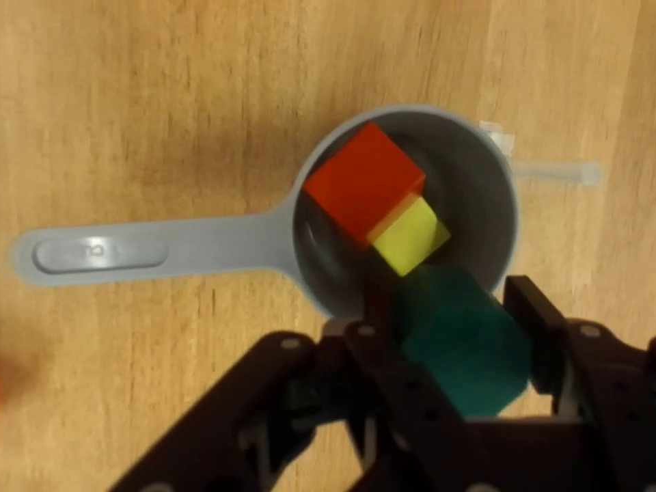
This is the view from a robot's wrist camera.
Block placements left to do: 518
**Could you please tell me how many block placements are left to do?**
518 placements

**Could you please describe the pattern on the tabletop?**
The tabletop has a light brown wood grain with fine darker streaks.

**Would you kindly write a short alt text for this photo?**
A robotic gripper holds a block over a grey, long-handled cup with other colourful blocks inside, on a wooden table.

**Compare the green block at (466, 348) with the orange block at (363, 180): which one is closer to the camera?**
green block

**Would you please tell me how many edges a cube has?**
12 edges

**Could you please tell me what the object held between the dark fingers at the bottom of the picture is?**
A green block

